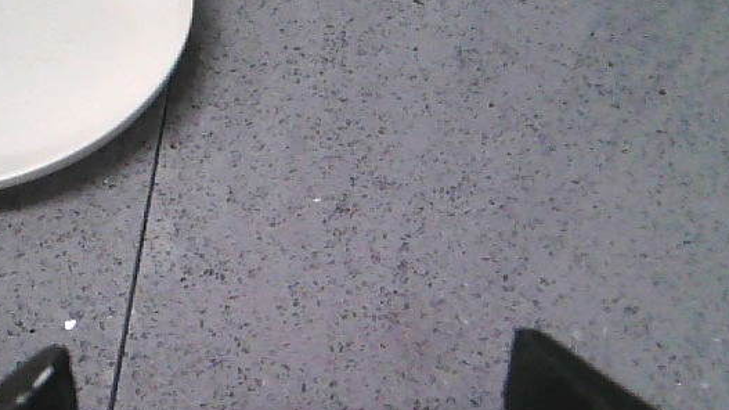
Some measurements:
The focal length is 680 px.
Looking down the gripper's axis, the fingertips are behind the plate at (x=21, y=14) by 10.1 inches.
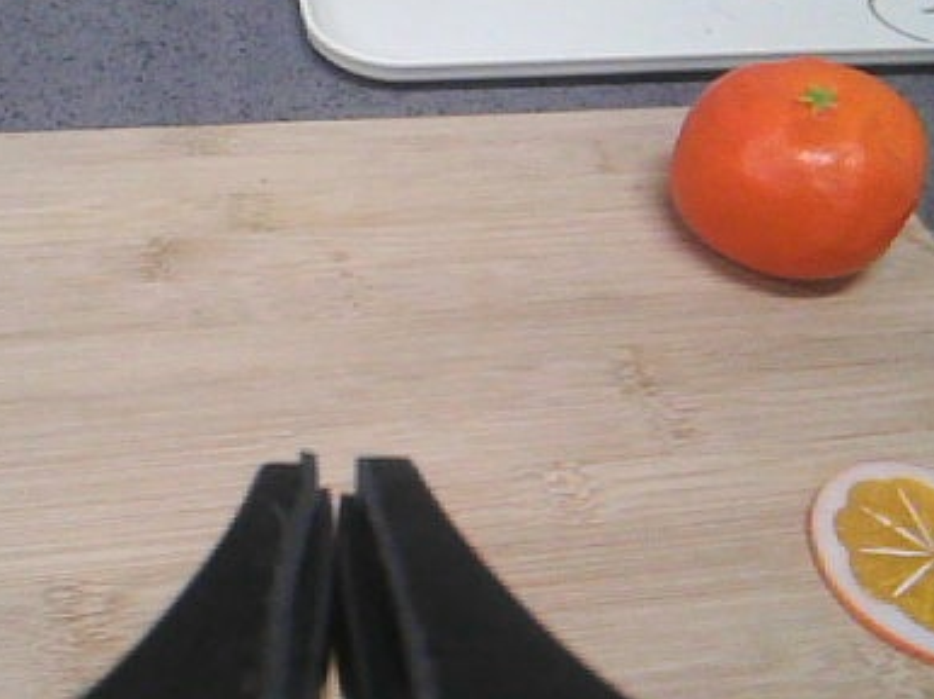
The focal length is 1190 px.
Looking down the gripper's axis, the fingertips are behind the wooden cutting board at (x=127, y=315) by 8.3 inches.
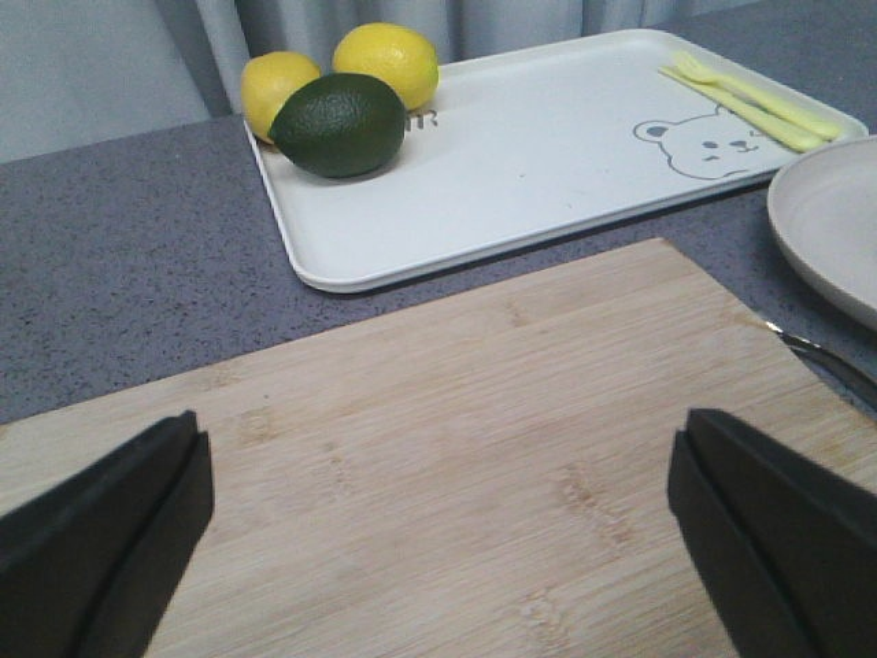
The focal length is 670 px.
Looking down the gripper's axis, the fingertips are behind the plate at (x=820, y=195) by 11.3 inches.
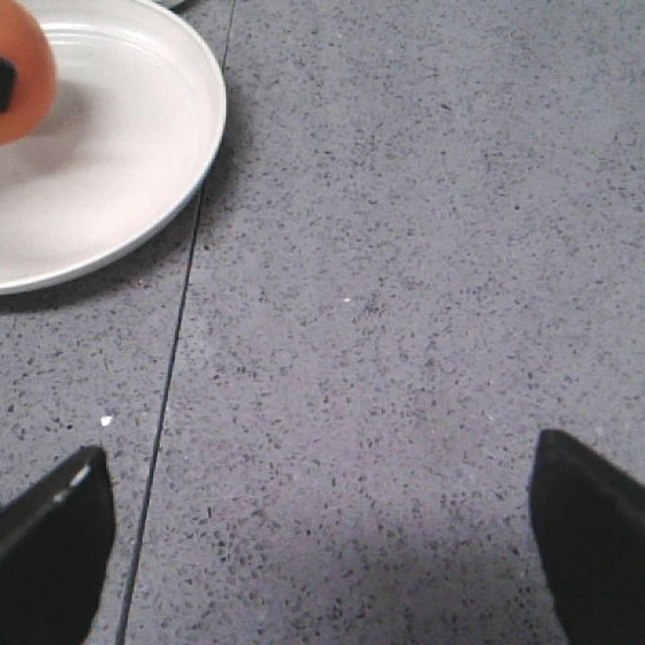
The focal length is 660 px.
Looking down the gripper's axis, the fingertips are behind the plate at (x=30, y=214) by 8.2 inches.
